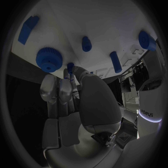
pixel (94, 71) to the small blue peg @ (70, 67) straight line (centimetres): 11.3
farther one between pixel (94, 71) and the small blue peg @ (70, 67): pixel (94, 71)
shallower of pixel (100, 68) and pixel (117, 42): pixel (117, 42)
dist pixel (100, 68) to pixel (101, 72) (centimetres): 2.3
